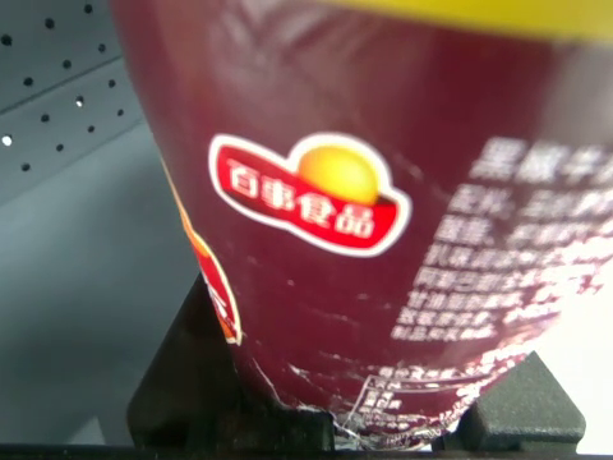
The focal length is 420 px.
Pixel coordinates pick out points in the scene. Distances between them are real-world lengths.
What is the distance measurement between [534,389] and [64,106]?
27.4 cm

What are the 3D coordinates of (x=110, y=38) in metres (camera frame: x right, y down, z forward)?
(-0.119, -0.116, 0.249)

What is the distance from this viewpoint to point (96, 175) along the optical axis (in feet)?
0.904

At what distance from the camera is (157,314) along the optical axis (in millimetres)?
238

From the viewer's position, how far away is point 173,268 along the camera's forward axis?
258 mm

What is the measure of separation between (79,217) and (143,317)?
8.1 centimetres

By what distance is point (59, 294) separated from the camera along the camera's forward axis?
0.232 metres

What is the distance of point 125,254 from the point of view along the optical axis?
10.08 inches

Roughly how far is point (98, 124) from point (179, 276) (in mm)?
117

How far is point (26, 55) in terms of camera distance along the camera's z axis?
215mm

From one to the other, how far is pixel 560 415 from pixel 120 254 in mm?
245

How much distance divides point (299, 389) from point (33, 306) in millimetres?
222

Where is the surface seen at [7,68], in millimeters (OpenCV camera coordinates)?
(-155, -84, 210)

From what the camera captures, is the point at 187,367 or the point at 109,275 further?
the point at 109,275

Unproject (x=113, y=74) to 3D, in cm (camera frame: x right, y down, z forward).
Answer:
(-12.3, -9.9, 26.2)

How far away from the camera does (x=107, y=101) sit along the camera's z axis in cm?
26.9

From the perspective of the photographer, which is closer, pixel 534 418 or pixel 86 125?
pixel 534 418

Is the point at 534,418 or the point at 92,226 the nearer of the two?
the point at 534,418

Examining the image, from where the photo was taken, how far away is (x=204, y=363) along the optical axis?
7.4 centimetres

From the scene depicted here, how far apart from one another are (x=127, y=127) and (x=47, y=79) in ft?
0.217

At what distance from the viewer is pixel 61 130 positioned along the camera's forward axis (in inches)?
9.93
